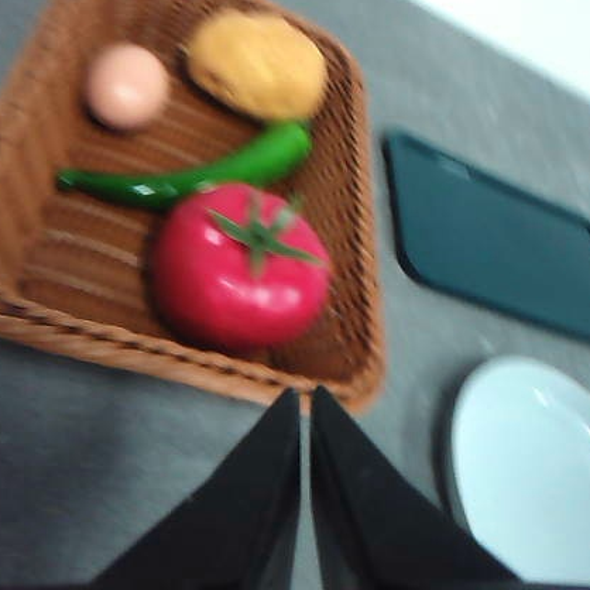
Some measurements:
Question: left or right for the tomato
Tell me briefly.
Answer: Left, I think.

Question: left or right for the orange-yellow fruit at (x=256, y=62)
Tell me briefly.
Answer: Left, I think.

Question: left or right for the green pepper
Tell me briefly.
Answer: Left, I think.

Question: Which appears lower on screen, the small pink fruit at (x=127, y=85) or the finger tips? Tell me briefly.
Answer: In the camera image, the finger tips appear lower than the small pink fruit at (x=127, y=85).

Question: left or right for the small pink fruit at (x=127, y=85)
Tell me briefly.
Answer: Left, I think.

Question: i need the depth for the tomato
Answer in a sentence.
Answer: It's roughly 10.8 inches from the lens.

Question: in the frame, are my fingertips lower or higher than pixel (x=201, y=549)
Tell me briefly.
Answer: The fingertips are higher in the frame.

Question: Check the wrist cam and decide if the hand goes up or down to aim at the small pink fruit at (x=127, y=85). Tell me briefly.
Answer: Up, in its own frame.

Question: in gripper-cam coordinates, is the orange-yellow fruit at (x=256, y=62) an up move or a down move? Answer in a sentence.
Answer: Go up.

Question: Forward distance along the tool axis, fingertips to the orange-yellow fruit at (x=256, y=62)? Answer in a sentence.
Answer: It's 11.6 inches.

